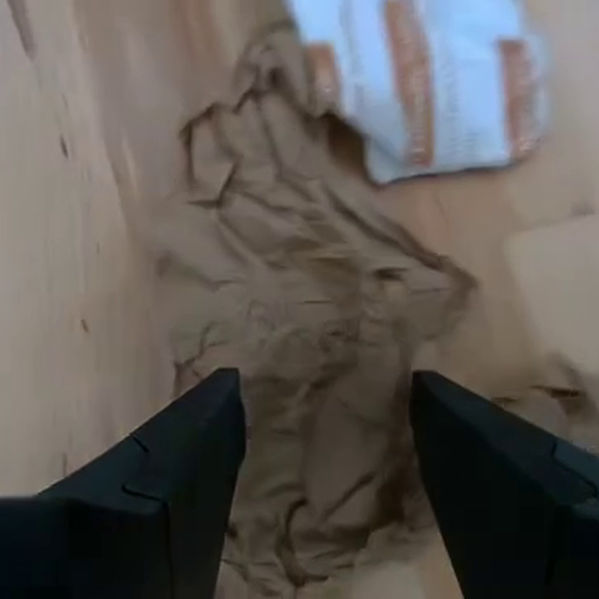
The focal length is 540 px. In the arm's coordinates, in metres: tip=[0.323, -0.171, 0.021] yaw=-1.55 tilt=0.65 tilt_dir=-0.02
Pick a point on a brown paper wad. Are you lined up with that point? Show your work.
Brown paper wad: pixel (318, 415)
Where the gripper would land, going straight down: (323, 409)
Gap right in the picture ≈ -0.001 m
Gap up in the picture ≈ -0.002 m
Picture right, in the arm's axes = (cos(yaw), sin(yaw)) = (cos(-1.55), sin(-1.55)) = (0.021, -1.000)
Picture up, in the arm's axes = (-sin(yaw), cos(yaw)) = (1.000, 0.021)
Move = gap right * picture right + gap up * picture up = -0.001 * (0.021, -1.000) + (-0.002) * (1.000, 0.021) = (-0.002, 0.001) m
Target = tip + move = (0.323, -0.171) + (-0.002, 0.001) = (0.321, -0.170) m
Length of the move = sqrt((-0.002)^2 + 0.001^2) = 0.002 m
Lined up (within 0.02 m)? 0.002 < 0.02, so yes
